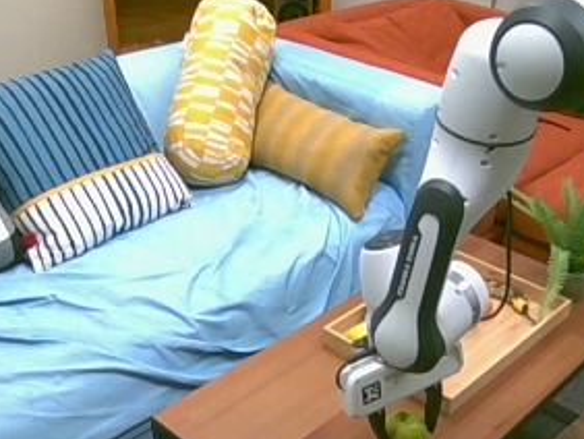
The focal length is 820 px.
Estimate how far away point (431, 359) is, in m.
0.99
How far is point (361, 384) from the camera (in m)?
1.15
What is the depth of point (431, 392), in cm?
123.6
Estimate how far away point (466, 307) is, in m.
1.03
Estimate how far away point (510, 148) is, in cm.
88.7
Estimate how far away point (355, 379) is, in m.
1.15
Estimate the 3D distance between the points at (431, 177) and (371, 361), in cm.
33.1
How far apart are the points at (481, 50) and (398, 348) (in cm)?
35.4
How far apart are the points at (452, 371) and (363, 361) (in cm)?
15.5
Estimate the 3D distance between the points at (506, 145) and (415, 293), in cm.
19.6
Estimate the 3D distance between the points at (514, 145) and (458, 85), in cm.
8.8
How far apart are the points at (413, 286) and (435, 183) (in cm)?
12.6
